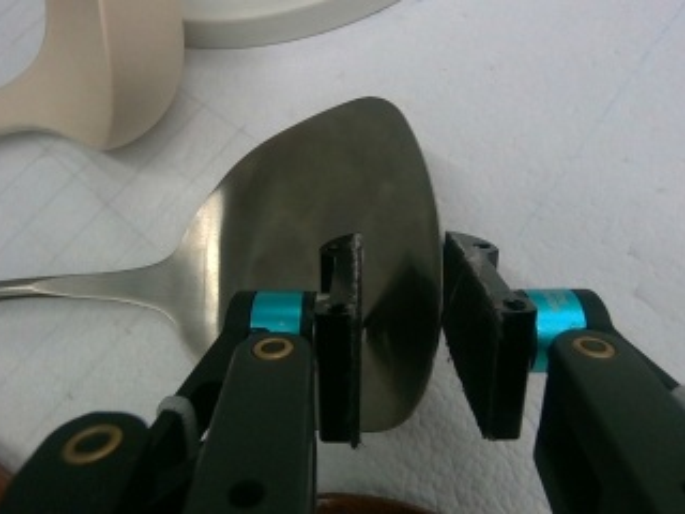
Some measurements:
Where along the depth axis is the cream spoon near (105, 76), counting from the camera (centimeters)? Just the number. 12.0
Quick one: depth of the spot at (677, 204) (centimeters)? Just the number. 12.5
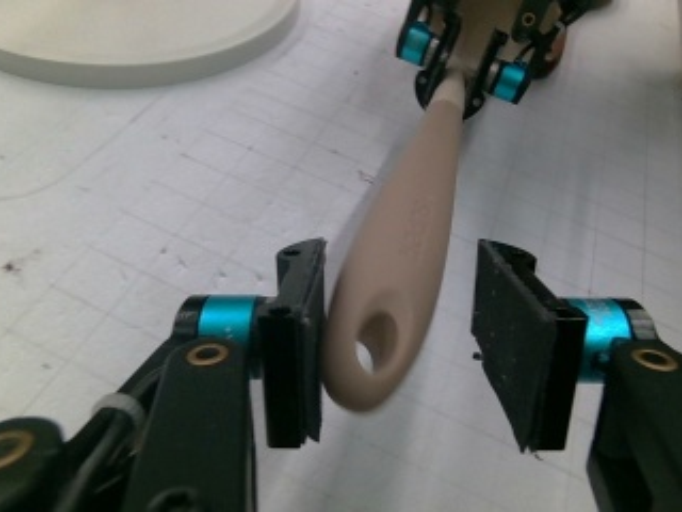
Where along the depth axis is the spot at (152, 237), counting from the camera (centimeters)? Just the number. 18.5
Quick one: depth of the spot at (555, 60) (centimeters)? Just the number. 28.9
